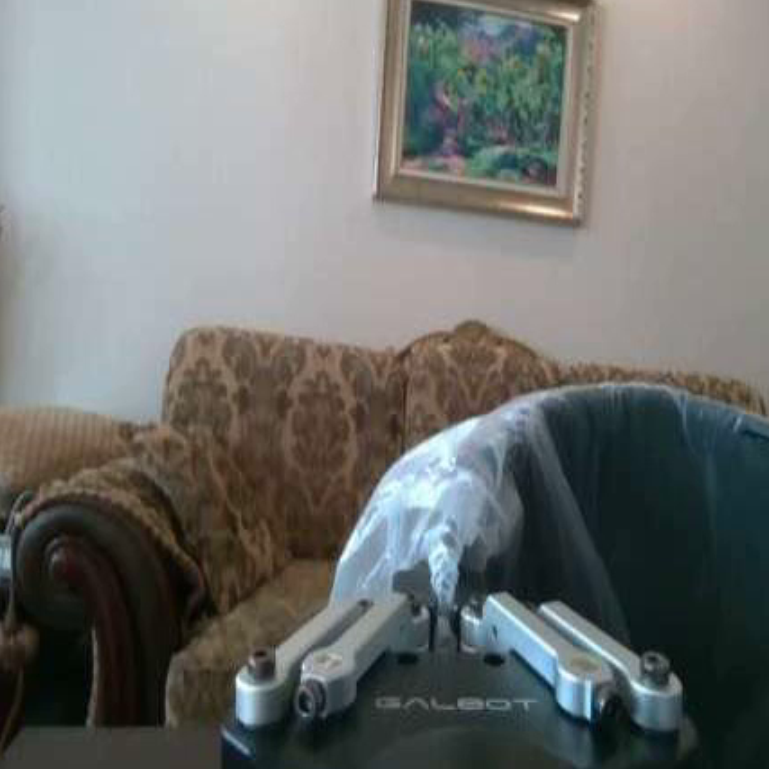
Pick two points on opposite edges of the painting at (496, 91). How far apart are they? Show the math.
Real span: about 79.9 cm
Endpoints: (383, 83), (589, 98)
Span in the image = sqrt((589 - 383)^2 + (98 - 83)^2) = 207 px
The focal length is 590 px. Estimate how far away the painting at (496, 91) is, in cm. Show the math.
Depth = focal length * real span / span in the image = 590 * 79.9 / 207 = 227.7 cm
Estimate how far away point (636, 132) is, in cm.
230.6
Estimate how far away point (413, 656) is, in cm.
15.9
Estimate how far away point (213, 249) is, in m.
2.118
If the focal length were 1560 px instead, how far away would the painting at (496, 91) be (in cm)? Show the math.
Depth = focal length * real span / span in the image = 1560 * 79.9 / 207 = 602.1 cm
